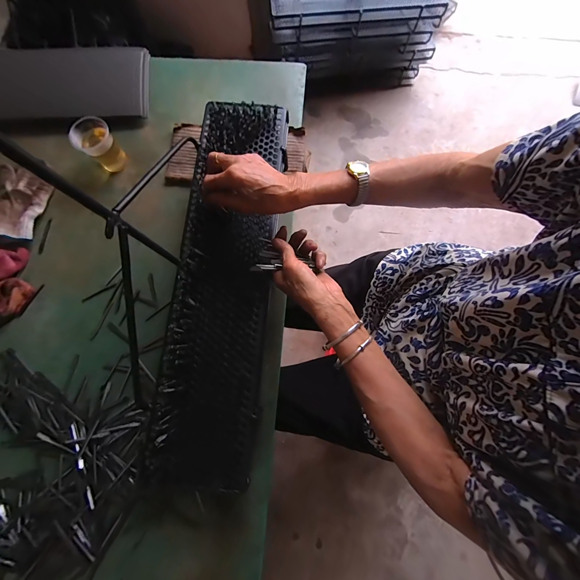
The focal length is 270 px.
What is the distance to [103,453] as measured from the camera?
16.75 inches

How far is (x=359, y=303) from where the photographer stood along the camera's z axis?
51.3 cm

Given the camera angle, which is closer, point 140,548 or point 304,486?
point 140,548

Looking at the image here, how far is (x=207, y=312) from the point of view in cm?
41.2

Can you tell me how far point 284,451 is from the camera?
0.96 meters

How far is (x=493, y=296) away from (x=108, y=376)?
1.780 feet

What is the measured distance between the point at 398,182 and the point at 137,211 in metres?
0.46

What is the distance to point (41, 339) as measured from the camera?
1.523 feet

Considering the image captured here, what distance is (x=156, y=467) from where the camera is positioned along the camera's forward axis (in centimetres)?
35.4

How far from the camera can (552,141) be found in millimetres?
235

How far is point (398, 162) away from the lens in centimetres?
38.0

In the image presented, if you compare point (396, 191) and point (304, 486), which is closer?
point (396, 191)

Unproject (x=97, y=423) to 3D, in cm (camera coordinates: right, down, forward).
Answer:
(-30.6, 21.2, 43.6)

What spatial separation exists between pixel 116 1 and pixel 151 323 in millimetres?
1260

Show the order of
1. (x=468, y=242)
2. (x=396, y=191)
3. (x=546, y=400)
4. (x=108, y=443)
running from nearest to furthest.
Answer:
1. (x=546, y=400)
2. (x=396, y=191)
3. (x=108, y=443)
4. (x=468, y=242)

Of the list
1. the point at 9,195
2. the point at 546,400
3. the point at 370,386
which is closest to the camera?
the point at 546,400

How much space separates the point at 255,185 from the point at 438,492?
400 millimetres

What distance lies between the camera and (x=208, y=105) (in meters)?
0.49

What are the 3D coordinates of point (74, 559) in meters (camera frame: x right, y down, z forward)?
(-0.310, 0.388, 0.395)

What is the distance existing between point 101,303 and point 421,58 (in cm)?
156.2

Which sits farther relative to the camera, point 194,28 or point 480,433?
point 194,28

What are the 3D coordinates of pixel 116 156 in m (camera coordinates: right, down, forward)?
(-0.333, -0.257, 0.527)

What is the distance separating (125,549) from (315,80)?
5.274ft
